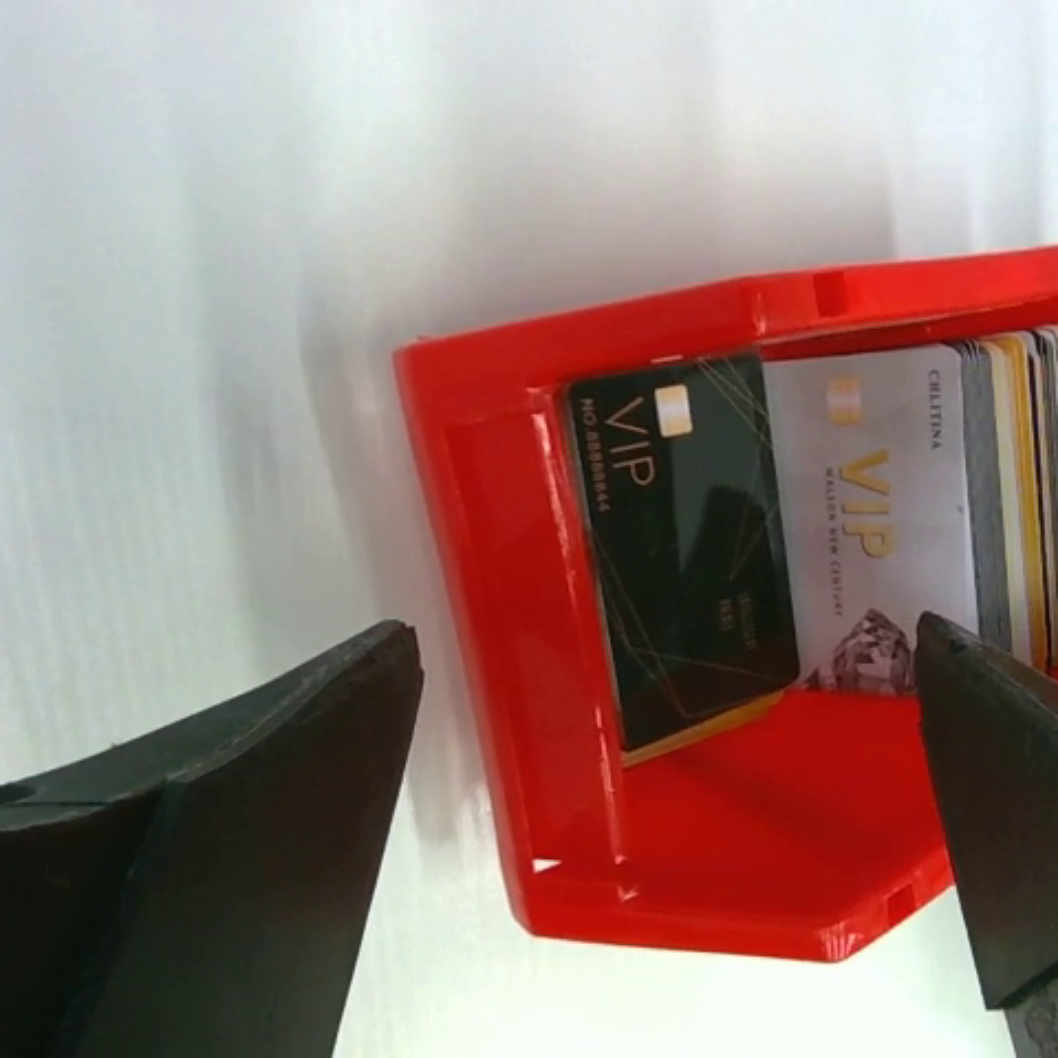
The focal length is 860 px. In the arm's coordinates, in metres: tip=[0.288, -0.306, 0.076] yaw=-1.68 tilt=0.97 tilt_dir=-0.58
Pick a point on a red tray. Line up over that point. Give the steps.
Red tray: at (781, 836)
Spot straight below the gripper: (519, 604)
Gap right in the picture ~ 0.035 m
Gap up in the picture ~ -0.045 m
Picture right, in the arm's axes = (cos(yaw), sin(yaw)) = (cos(-1.68), sin(-1.68)) = (-0.109, -0.994)
Picture up, in the arm's axes = (-sin(yaw), cos(yaw)) = (0.994, -0.109)
Move = gap right * picture right + gap up * picture up = 0.035 * (-0.109, -0.994) + (-0.045) * (0.994, -0.109) = (-0.049, -0.030) m
Target = tip + move = (0.288, -0.306) + (-0.049, -0.030) = (0.239, -0.336) m
Distance to move = sqrt((-0.049)**2 + (-0.030)**2) = 0.057 m
Lined up already (within 0.02 m)? 0.057 >= 0.02, so no
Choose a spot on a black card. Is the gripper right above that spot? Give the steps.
Black card: at (677, 479)
Spot straight below the gripper: (519, 604)
Gap right in the picture ~ 0.035 m
Gap up in the picture ~ 0.029 m
Picture right, in the arm's axes = (cos(yaw), sin(yaw)) = (cos(-1.68), sin(-1.68)) = (-0.109, -0.994)
Picture up, in the arm's axes = (-sin(yaw), cos(yaw)) = (0.994, -0.109)
Move = gap right * picture right + gap up * picture up = 0.035 * (-0.109, -0.994) + 0.029 * (0.994, -0.109) = (0.025, -0.038) m
Target = tip + move = (0.288, -0.306) + (0.025, -0.038) = (0.313, -0.344) m
Distance to move = sqrt(0.025**2 + (-0.038)**2) = 0.045 m
Lined up (within 0.02 m)? 0.045 >= 0.02, so no
